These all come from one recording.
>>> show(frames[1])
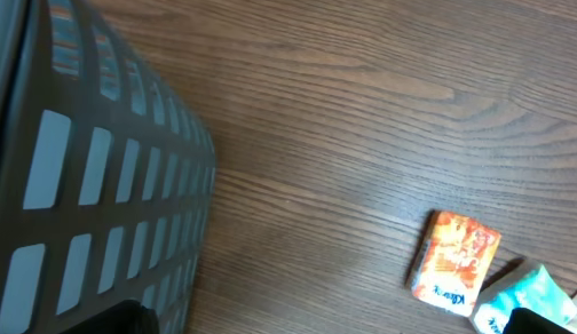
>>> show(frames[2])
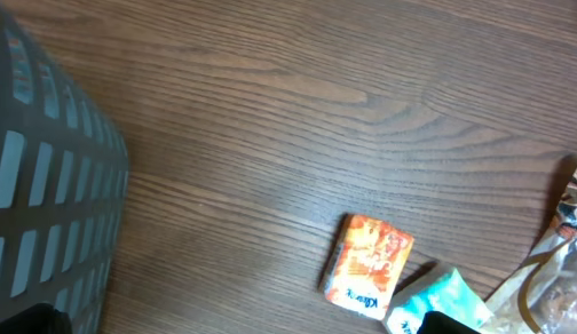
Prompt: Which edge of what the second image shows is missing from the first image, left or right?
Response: Right.

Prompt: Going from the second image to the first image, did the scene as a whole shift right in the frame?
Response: Yes.

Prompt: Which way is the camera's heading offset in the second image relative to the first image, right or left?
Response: Right.

